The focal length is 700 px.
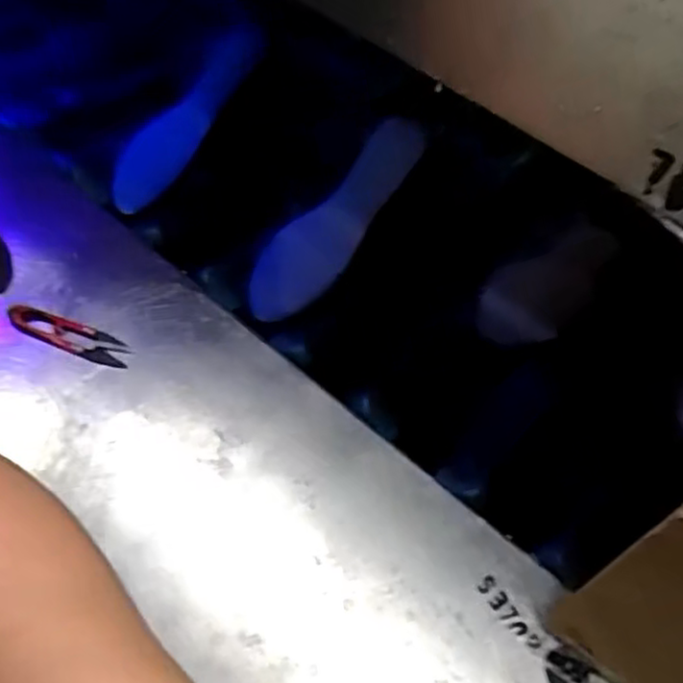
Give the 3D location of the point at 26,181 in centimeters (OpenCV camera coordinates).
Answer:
(-30.6, -15.7, 69.2)

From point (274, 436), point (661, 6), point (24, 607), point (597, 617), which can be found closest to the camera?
point (661, 6)

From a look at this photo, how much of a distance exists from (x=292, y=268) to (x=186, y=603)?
0.988 feet

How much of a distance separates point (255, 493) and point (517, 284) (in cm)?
25.8

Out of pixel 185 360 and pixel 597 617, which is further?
pixel 185 360

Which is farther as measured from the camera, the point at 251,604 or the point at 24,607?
the point at 251,604

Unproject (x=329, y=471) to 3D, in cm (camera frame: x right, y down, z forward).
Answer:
(-0.8, 9.4, 52.2)

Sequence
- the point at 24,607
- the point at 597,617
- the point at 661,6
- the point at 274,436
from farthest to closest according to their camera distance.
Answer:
the point at 274,436 → the point at 597,617 → the point at 24,607 → the point at 661,6

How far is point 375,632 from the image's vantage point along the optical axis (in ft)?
1.52

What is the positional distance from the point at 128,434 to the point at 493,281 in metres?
0.30

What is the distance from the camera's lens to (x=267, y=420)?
1.774ft

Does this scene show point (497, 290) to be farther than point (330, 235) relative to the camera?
No

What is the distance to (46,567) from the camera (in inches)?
11.98

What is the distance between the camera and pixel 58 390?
55.3cm

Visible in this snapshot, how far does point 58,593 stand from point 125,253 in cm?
38.4

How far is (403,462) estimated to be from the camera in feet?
1.72

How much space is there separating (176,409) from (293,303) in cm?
15.9

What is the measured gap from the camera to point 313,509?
0.51m

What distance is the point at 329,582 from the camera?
48.2 centimetres

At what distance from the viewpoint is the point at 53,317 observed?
1.896ft

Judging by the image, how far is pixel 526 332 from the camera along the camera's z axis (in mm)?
530

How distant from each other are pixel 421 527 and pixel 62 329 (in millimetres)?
321

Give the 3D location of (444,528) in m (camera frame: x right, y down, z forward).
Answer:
(0.073, 0.131, 0.501)
